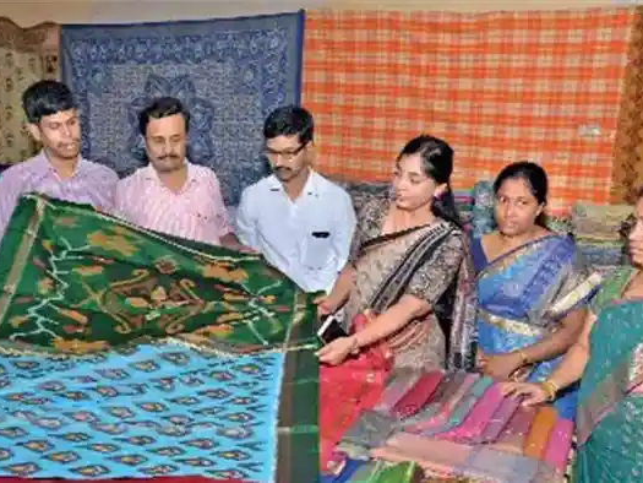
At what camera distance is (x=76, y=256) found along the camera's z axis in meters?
2.47

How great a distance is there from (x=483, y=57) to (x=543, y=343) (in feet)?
7.64

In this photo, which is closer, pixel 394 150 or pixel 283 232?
pixel 283 232

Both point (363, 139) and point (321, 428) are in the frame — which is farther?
point (363, 139)

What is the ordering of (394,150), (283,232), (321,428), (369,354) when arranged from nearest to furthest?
(321,428), (369,354), (283,232), (394,150)

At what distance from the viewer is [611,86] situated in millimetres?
4492

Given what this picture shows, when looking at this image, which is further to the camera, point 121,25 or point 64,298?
point 121,25

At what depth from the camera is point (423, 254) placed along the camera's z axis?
2.54m

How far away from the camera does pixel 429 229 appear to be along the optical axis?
2564 millimetres

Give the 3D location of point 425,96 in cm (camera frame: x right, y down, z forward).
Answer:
(62, -86, 497)

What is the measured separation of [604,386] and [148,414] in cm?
119

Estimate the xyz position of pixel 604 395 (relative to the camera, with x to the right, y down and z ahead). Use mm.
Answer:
(745, 405, 2224)

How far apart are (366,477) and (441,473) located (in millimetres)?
155

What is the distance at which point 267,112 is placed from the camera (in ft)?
17.5

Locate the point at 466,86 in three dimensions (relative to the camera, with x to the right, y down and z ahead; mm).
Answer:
(835, -897, 4847)

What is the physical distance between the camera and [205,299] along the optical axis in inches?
96.9

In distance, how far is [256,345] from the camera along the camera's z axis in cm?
227

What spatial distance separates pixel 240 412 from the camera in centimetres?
189

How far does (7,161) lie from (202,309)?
4.32m

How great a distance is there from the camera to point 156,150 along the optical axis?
3.11 meters

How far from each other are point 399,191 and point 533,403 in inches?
30.9

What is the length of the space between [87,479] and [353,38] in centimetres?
391

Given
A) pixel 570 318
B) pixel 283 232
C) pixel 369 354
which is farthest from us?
pixel 283 232
